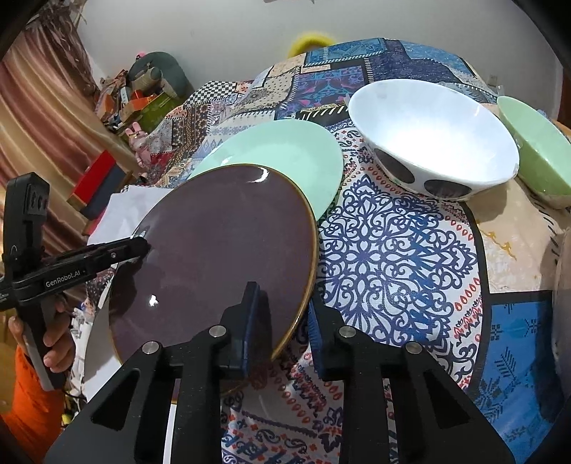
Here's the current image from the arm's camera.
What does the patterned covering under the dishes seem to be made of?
Fabric, it seems.
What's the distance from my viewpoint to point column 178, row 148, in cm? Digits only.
77.3
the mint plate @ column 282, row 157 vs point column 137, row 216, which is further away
point column 137, row 216
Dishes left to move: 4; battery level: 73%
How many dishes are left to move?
There are 4 dishes left to move.
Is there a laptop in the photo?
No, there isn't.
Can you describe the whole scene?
Several dishes sit on a surface covered with patterned cloth, mostly blue and white. Black gripper fingers reach in from the bottom near a large dark brown dish, with a mint-green plate and pale bowls beyond it. On the left, a hand holds a black handle, and there are curtains and a pile of mixed items in the background.
